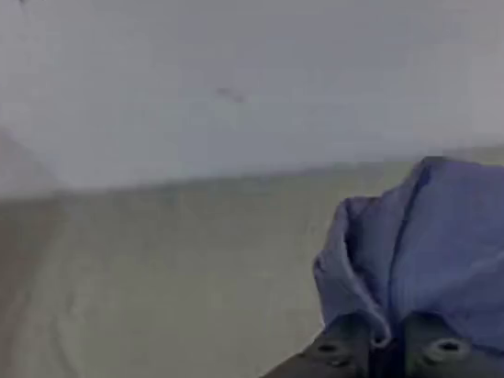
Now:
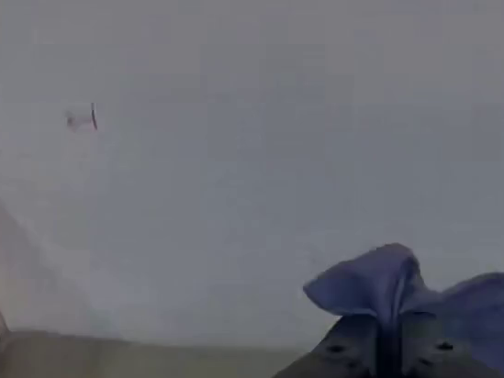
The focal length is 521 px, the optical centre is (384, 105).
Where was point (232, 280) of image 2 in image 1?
[159, 119]
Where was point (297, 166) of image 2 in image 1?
[202, 16]
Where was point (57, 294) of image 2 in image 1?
[17, 161]
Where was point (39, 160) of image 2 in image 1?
out of view
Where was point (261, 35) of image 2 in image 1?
out of view
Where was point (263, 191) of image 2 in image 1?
[178, 39]
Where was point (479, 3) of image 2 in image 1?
out of view
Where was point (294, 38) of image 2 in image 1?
out of view
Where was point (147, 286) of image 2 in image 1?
[91, 137]
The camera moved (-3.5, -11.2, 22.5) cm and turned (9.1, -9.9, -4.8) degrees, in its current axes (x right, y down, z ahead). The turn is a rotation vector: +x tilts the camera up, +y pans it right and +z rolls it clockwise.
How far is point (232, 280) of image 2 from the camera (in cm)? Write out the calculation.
Match in image 1: (159, 119)
Lens distortion: too large to triangulate
Estimated depth ≈ 71.4 cm
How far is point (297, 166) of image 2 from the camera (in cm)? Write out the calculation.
Match in image 1: (202, 16)
Lens distortion: too large to triangulate
Estimated depth ≈ 66.8 cm
